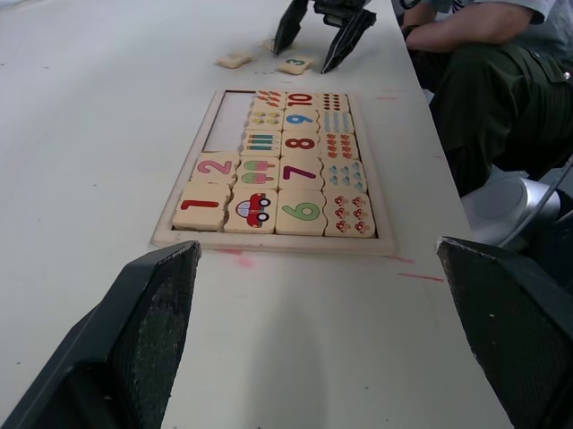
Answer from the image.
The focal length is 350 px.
Measured in 3D, the distance from point (x=556, y=96) to point (x=423, y=177) is 80.1 centimeters.
Out of point (x=556, y=96) and point (x=216, y=249), the one further from the camera is point (x=556, y=96).
Looking through the camera, point (x=284, y=63) is about 39.2 centimeters away.
Looking through the camera, point (x=359, y=236) is about 19.6 centimeters away.
The picture puts point (x=467, y=43) at a depth of 83.6 centimeters.
Given point (x=494, y=291) and point (x=423, y=177), the farther one from the lens is point (x=423, y=177).
